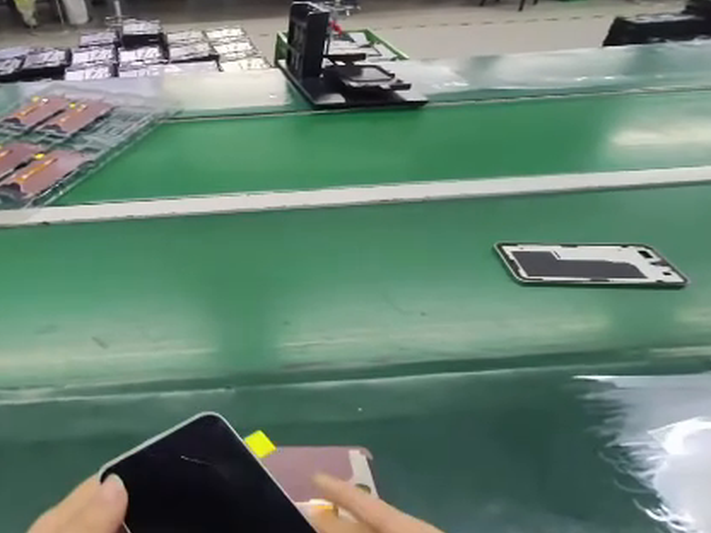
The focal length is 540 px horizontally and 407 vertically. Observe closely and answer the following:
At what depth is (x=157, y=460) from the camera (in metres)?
0.379

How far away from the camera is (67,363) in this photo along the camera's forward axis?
44.8 cm

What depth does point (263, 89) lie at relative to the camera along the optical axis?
3.245 feet

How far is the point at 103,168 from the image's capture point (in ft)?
2.284

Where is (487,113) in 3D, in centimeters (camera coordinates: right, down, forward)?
(20.8, -34.5, 99.2)

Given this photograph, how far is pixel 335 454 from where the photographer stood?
0.436 m

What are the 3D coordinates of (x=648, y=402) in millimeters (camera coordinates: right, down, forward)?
(209, 135, 536)

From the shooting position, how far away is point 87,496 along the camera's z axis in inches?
9.90

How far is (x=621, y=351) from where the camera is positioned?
0.592m

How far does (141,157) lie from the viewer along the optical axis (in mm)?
738

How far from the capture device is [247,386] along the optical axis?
18.37 inches

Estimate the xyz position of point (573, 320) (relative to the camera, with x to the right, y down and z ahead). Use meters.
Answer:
(0.187, 0.061, 0.610)
